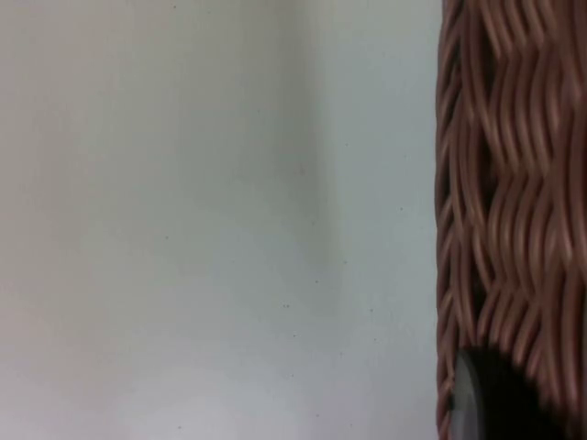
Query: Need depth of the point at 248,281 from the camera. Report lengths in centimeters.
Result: 33.7 centimeters or so.
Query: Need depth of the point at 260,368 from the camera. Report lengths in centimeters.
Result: 33.9 centimeters or so.
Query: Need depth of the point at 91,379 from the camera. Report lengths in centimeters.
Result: 29.4 centimeters or so.
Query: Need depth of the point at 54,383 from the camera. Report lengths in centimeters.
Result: 28.6 centimeters or so.
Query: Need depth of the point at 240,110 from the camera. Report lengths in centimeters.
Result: 34.0 centimeters or so.
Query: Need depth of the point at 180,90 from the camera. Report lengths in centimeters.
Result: 32.4 centimeters or so.
